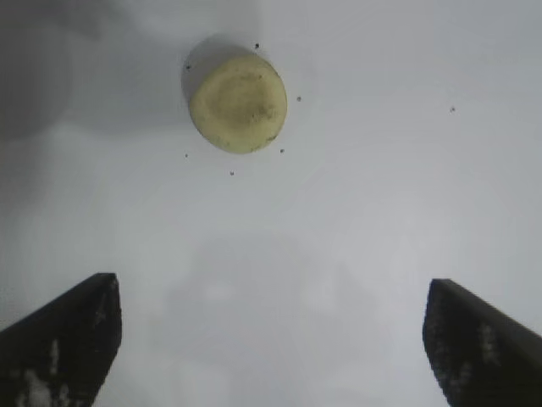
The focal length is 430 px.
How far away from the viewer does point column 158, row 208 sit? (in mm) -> 308
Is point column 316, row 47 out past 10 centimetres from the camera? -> yes
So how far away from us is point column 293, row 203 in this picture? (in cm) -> 30.6
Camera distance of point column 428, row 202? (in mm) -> 304
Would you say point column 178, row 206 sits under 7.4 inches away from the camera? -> no
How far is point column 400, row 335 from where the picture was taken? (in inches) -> 12.4
